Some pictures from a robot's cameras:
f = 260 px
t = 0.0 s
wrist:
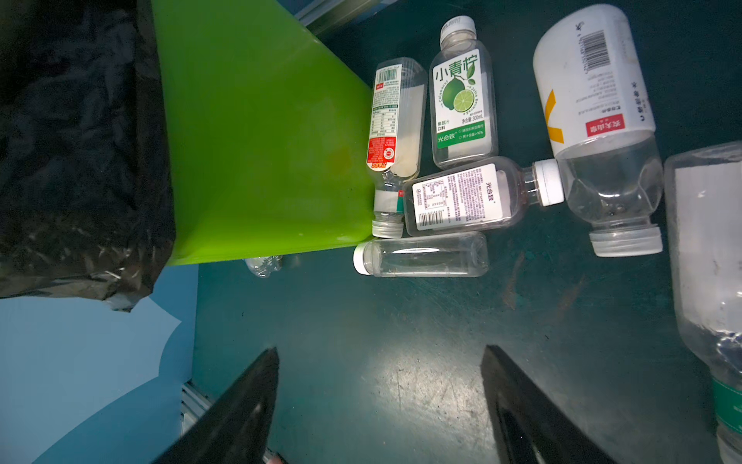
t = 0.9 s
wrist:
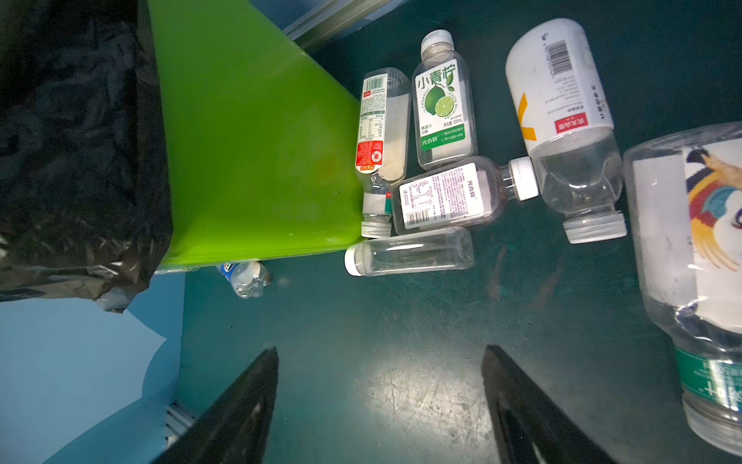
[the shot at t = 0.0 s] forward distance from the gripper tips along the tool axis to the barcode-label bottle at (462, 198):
7.4 in.
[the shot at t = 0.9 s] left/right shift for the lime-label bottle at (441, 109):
3.3 in to the right.
